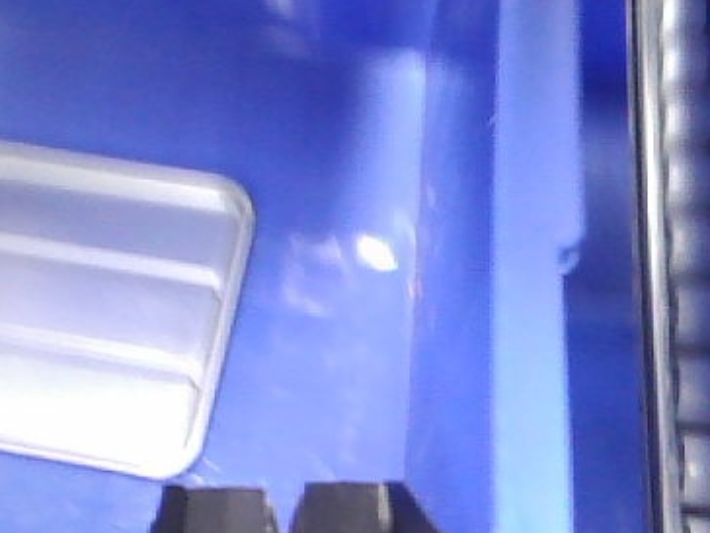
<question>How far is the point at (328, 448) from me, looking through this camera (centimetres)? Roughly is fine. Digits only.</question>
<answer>41</answer>
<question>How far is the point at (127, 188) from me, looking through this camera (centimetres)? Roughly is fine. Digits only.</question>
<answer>48</answer>
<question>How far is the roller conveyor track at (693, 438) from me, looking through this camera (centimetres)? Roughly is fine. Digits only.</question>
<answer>43</answer>
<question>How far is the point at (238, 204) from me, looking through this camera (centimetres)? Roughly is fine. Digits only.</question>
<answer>47</answer>
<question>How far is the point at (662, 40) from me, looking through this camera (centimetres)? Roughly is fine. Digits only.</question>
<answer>57</answer>
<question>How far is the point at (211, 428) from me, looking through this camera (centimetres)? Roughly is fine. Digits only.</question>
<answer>42</answer>
